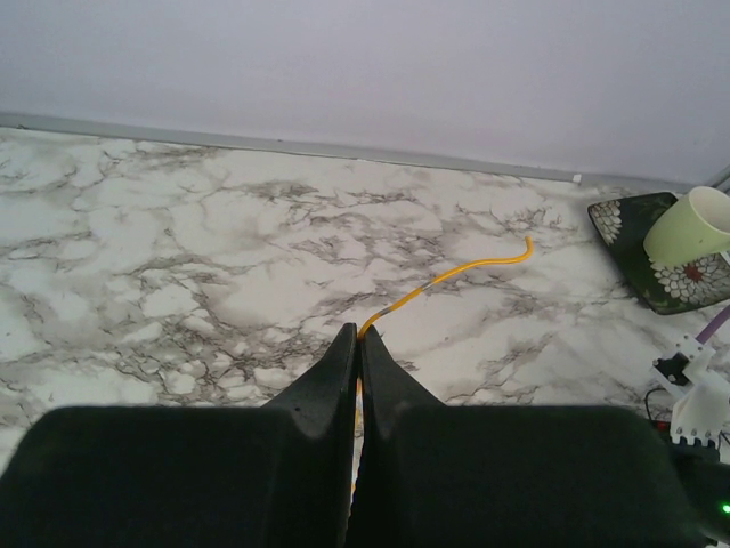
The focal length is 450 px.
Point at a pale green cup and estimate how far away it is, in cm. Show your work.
Position in the image: (692, 231)
Opposite edges: (679, 199), (698, 257)
Apparent span = √((698 − 679)² + (257 − 199)²) = 61 px
Actual span ≈ 8.5 cm
Depth = focal length × actual span / apparent span = 450 × 8.5 / 61 = 62.7 cm
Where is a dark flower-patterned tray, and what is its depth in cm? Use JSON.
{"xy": [698, 284], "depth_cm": 65.5}
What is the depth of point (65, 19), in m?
0.507
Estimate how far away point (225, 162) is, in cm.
61.2
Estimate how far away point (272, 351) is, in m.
0.493
